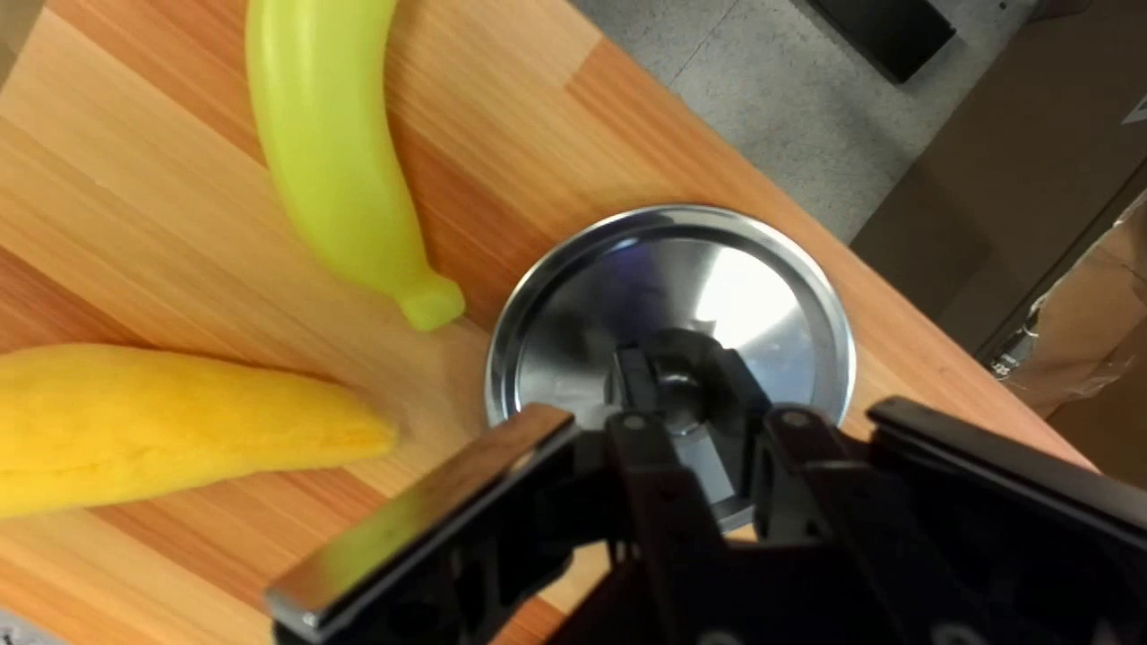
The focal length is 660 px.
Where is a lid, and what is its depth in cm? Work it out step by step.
Pixel: (678, 265)
Edges: (500, 318), (844, 313)
Size in pixels = √((844 - 500)² + (318 - 313)²) = 344 px
Physical size ≈ 9.1 cm
Depth = focal length · physical size / size in pixels = 660 · 9.1 / 344 = 17.5 cm
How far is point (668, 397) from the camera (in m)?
0.164
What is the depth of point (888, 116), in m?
0.730
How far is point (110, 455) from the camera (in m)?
0.157
